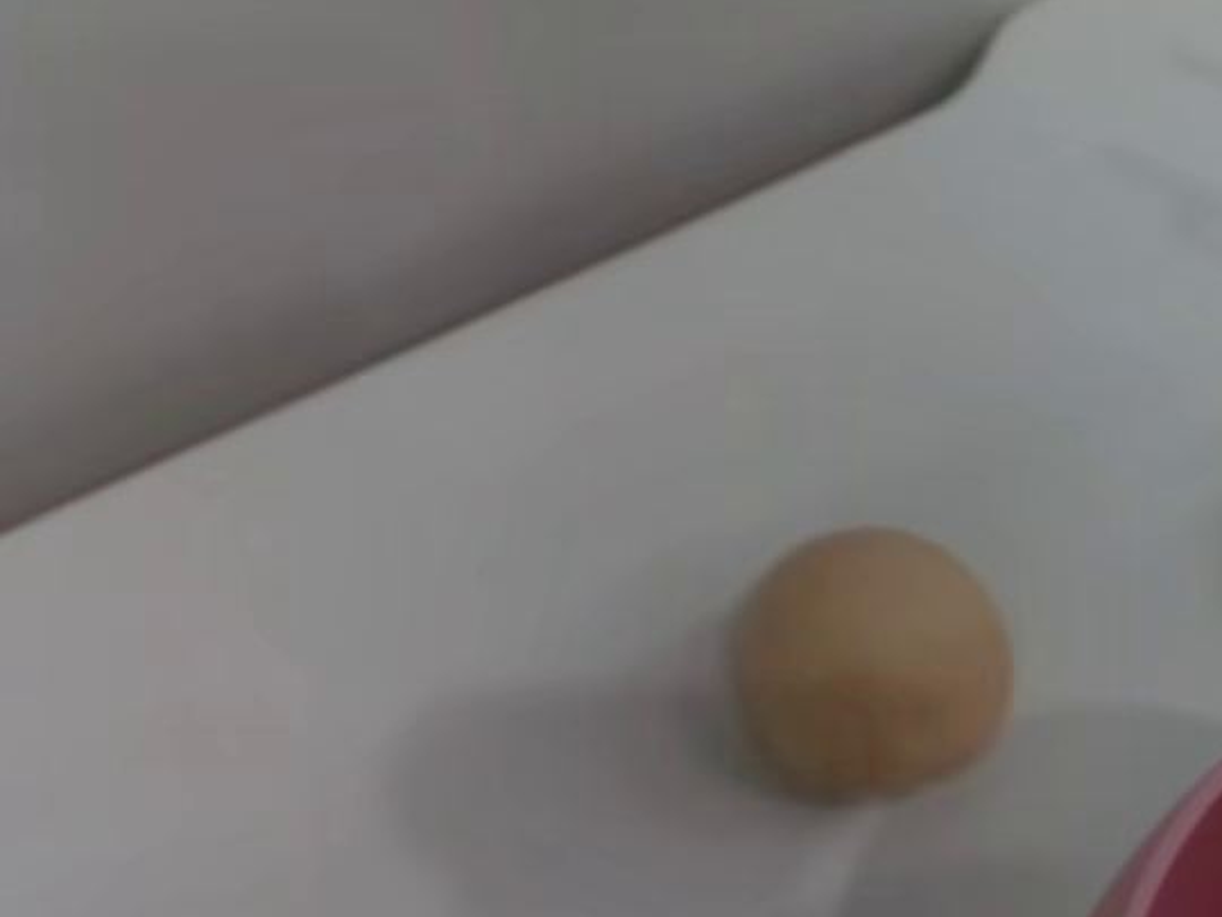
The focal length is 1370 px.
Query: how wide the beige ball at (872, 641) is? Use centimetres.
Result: Approximately 6.0 cm.
